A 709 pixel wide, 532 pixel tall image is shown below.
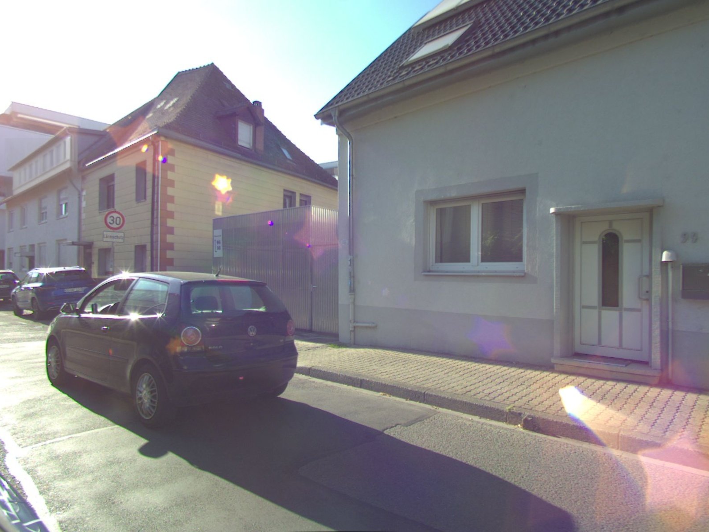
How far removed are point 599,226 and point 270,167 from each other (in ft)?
53.3

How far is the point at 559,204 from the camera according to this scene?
20.5ft

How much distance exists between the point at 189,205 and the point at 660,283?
583 inches

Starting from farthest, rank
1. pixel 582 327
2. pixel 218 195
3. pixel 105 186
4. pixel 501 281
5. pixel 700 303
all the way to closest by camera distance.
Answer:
1. pixel 105 186
2. pixel 218 195
3. pixel 501 281
4. pixel 582 327
5. pixel 700 303

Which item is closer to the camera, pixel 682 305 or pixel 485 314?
pixel 682 305

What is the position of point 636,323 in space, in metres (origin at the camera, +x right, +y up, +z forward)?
(3.72, -0.74, 5.90)

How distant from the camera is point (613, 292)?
20.0 feet

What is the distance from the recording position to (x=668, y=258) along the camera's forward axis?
5438mm

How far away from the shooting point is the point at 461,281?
24.2 feet

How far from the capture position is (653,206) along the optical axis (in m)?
5.80

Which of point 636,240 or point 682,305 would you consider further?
point 636,240

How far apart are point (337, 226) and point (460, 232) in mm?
3845

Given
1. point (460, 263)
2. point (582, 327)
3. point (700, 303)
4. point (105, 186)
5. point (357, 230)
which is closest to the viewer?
point (700, 303)

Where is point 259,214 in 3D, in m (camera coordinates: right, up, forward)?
(-2.55, 1.35, 11.80)

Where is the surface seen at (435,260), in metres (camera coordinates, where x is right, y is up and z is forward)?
(1.41, 0.10, 7.71)

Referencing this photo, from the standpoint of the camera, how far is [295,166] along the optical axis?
70.3 ft

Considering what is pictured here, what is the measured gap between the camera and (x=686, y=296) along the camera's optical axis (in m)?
5.34

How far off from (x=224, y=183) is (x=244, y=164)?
1439mm

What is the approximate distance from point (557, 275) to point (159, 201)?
43.7 ft

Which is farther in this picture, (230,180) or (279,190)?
(279,190)

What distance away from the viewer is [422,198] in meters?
7.94

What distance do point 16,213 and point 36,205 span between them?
528 centimetres

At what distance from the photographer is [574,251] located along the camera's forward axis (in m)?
6.41
